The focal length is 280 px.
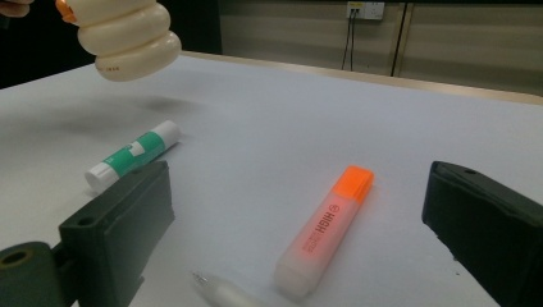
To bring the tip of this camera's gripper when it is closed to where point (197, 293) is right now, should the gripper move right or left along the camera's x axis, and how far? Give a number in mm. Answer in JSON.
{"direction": "left", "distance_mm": 52}

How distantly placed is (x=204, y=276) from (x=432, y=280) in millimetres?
138

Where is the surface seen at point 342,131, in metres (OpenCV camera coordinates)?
(0.080, -0.024, 0.312)

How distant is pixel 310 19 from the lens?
1479mm

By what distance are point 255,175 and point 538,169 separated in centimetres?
24.9

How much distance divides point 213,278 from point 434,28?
1.492 meters

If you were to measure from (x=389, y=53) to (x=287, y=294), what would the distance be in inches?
58.41

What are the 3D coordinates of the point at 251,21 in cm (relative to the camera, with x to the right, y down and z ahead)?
(-11.7, -78.8, 165.5)

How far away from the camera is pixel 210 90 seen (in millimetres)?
432

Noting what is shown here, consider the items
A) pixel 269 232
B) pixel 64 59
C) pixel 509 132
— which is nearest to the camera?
pixel 269 232

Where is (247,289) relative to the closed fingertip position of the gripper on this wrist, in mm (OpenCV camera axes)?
(-23, 75, 53)

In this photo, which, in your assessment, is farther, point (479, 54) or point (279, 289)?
point (479, 54)

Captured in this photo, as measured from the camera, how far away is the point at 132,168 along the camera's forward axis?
25.0 centimetres

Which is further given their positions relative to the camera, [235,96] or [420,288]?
[235,96]

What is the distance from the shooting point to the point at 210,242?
0.194 metres

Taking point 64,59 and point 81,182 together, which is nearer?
point 81,182

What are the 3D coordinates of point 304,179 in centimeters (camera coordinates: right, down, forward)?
(2.9, 2.4, 24.6)

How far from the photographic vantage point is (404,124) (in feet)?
1.043

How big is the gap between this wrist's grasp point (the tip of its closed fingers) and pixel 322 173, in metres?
0.146

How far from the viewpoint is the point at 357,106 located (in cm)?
36.0

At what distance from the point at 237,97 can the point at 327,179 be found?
0.212 meters

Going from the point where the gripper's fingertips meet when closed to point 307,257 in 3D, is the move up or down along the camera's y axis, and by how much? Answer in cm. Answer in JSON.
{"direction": "down", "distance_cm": 5.5}

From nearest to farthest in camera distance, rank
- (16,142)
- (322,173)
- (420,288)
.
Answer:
1. (420,288)
2. (322,173)
3. (16,142)

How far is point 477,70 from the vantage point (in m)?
1.260

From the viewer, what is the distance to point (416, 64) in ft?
4.505

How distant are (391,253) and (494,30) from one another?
1.433 m

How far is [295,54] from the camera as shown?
1.624 meters
